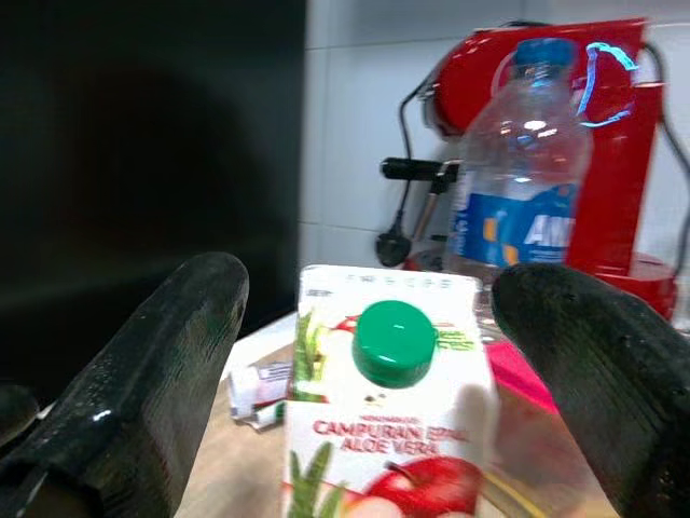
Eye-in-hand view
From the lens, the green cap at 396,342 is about 14 centimeters away.
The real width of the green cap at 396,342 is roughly 3 centimeters.
